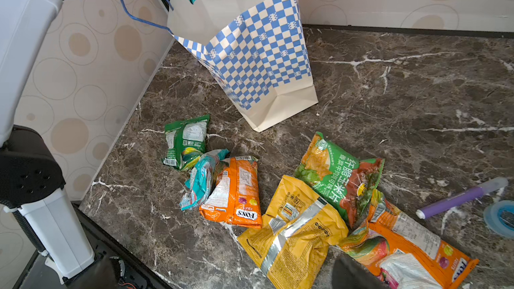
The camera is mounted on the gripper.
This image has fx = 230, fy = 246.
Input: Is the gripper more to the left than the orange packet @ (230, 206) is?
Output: yes
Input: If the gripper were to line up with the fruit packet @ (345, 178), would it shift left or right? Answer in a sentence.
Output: In this image, the fruit packet @ (345, 178) sits on the gripper's right.
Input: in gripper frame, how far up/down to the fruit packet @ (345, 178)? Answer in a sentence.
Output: The gripper's vertical error to the fruit packet @ (345, 178), expressed in its own frame, is 152 millimeters down.
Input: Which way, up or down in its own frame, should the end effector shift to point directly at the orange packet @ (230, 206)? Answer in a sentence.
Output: For pointing at the orange packet @ (230, 206), the required vertical shift in the gripper frame is down.
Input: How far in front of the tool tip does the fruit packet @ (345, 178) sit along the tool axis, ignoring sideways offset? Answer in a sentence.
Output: The remaining forward travel before the fingers are even with the fruit packet @ (345, 178) is 283 millimeters.
